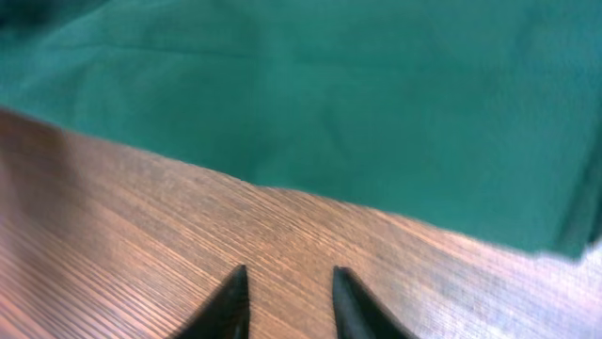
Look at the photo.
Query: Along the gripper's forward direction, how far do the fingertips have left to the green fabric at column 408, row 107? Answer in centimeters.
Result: 5.8 cm
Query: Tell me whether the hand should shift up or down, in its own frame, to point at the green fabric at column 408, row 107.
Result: up
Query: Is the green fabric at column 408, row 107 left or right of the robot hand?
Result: right
